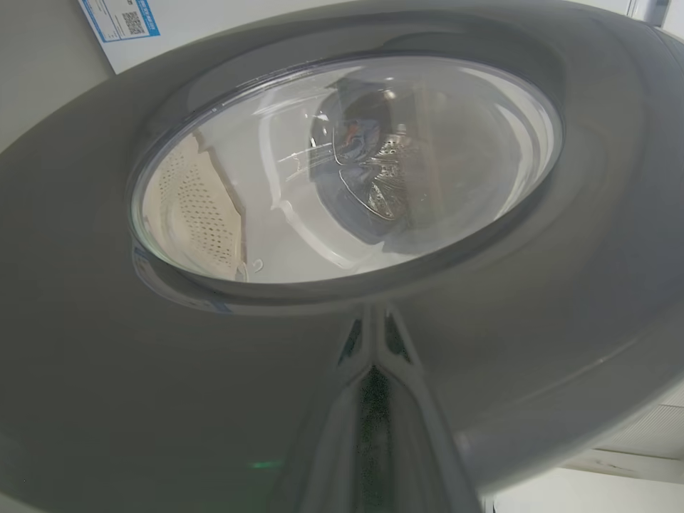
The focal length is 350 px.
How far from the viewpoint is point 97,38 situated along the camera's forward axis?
0.50 m

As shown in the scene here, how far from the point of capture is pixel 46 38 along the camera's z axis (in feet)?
1.44

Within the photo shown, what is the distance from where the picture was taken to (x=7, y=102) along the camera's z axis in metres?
0.41

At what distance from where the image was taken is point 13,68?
411 millimetres

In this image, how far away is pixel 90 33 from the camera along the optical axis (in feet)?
1.60

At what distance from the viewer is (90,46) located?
49.1 cm
